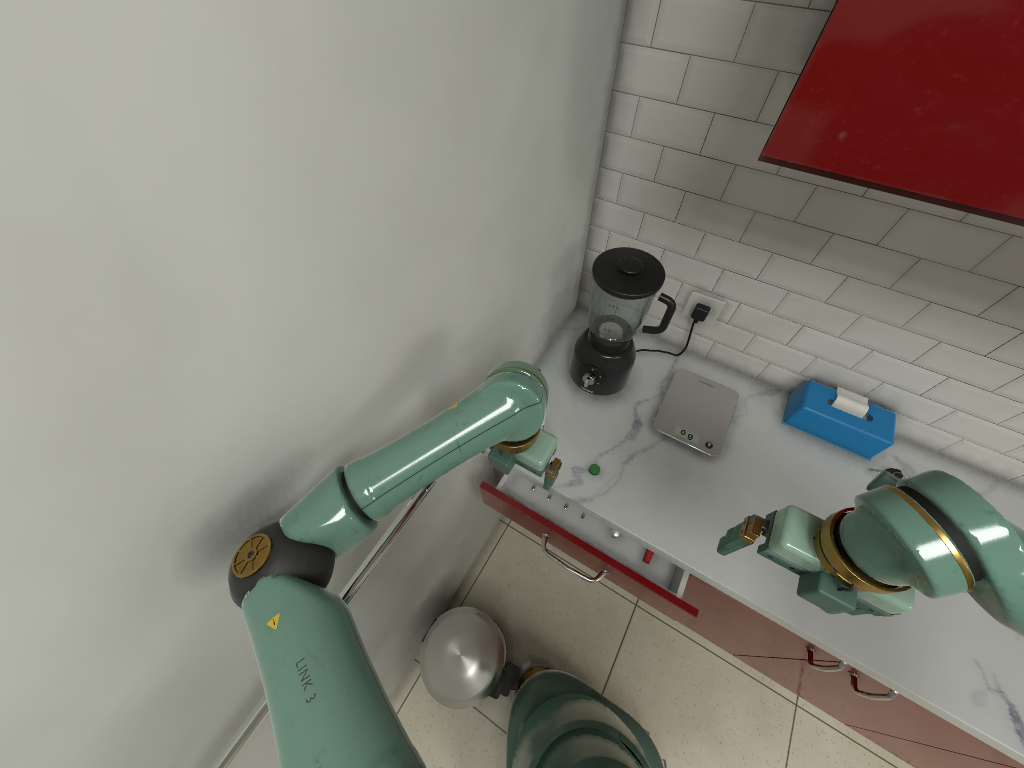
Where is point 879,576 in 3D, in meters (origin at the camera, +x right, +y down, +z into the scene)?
(0.295, 0.155, 0.315)

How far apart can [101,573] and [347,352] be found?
10.39 inches

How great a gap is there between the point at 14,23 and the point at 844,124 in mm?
592

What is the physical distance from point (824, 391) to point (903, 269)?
337 mm

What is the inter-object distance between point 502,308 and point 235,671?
2.206ft

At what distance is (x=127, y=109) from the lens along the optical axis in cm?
21.1

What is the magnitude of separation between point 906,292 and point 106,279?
3.698 feet

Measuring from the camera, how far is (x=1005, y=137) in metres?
0.34

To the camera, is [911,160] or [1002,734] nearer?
[911,160]

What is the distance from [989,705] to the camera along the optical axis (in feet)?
2.30

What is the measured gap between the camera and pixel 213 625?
44.1 centimetres

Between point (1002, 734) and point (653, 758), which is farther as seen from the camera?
point (653, 758)

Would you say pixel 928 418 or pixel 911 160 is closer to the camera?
pixel 911 160

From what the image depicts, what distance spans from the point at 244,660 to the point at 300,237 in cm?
55.7

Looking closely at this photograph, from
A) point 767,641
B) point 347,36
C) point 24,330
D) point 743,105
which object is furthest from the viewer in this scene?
point 767,641

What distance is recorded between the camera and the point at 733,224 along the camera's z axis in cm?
82.3

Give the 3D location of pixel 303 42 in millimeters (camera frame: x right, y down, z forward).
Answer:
(-143, -234, 269)

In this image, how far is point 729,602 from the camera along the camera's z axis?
99.2 cm

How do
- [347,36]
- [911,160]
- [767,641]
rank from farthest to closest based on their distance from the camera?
[767,641] → [911,160] → [347,36]

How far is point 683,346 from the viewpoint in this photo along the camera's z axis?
3.735 feet

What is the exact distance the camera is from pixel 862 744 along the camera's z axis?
4.273 feet

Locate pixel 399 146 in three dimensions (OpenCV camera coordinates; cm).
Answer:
(-10.8, -22.9, 37.8)

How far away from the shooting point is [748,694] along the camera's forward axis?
1378 millimetres
